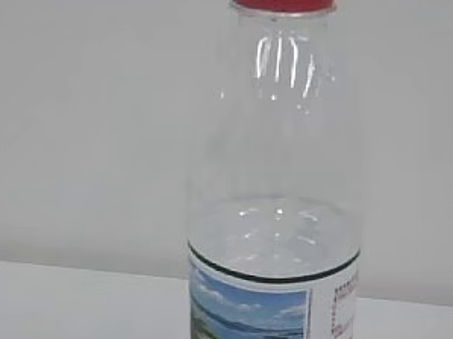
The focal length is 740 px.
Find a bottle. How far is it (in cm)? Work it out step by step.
Position in the image: (274, 147)
Edges: (190, 240), (360, 243)
Span in the image = √((360 - 190)² + (243 - 240)²) = 170 px
Real span ≈ 5.8 cm
Distance from the camera = focal length × real span / span in the image = 740 × 5.8 / 170 = 25.2 cm
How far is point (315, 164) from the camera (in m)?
0.240
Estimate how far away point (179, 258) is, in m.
0.499
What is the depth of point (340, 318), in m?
0.258
